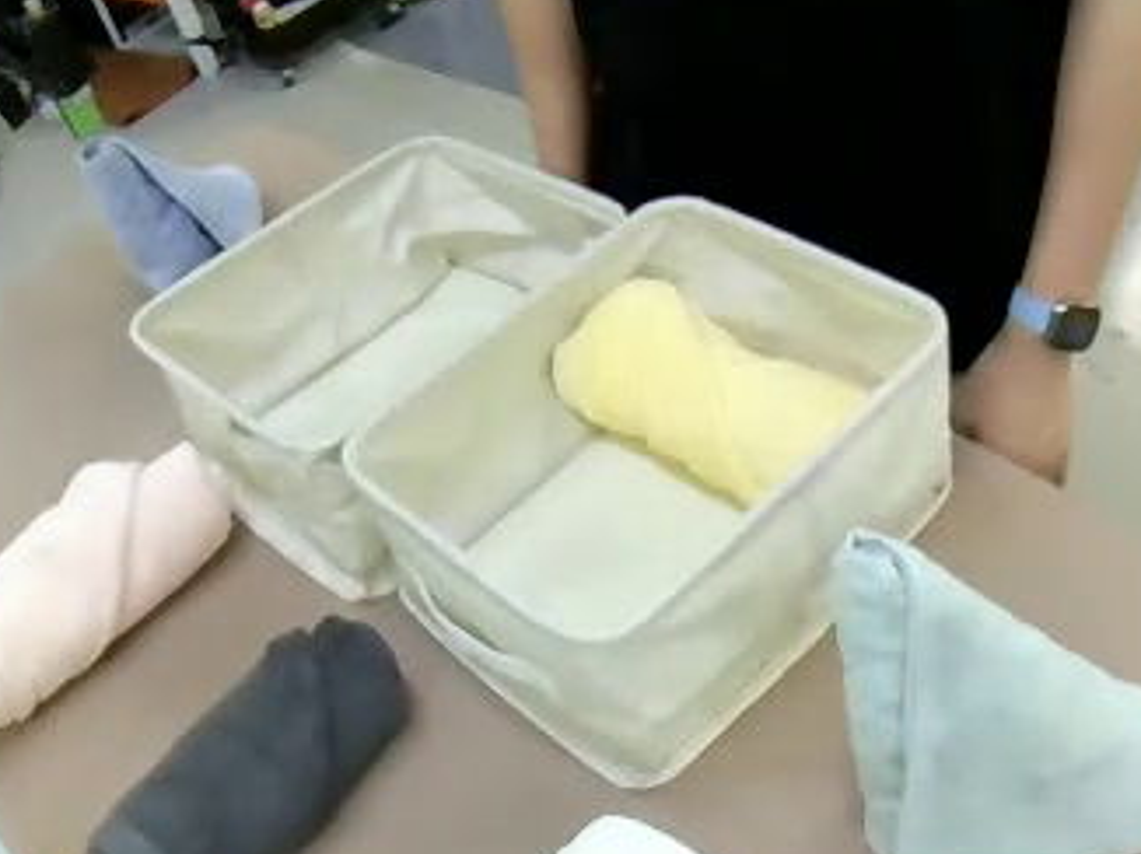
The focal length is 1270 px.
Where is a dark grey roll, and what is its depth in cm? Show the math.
Location: (267, 761)
Edges: (197, 726), (313, 838)
Size in pixels = sqrt((313 - 197)**2 + (838 - 726)**2) = 161 px
Actual size ~ 8.6 cm
Distance from the camera = focal length * actual size / size in pixels = 1270 * 8.6 / 161 = 67.8 cm
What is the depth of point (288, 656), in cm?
69.8
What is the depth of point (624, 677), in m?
0.578
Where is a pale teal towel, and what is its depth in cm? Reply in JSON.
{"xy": [1016, 761], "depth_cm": 51.4}
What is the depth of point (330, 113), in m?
2.919
